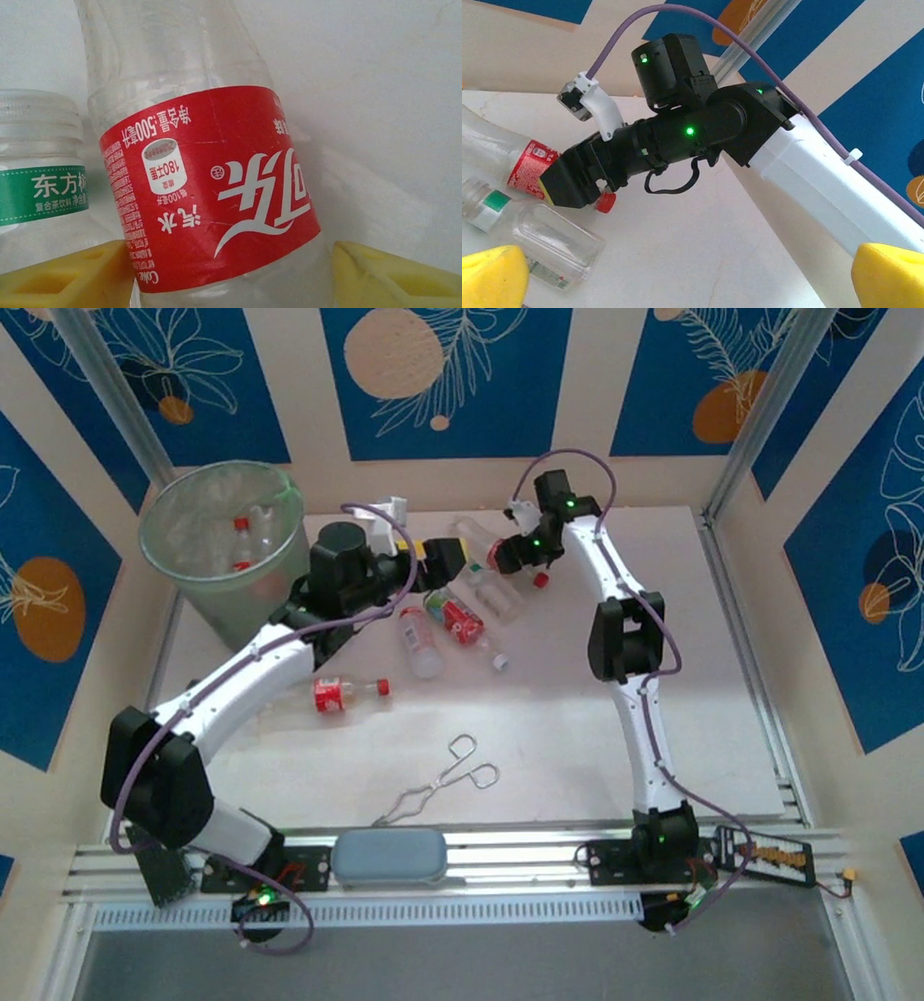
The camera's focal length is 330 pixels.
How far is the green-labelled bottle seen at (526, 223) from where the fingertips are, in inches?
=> Estimated at 11.3 inches.
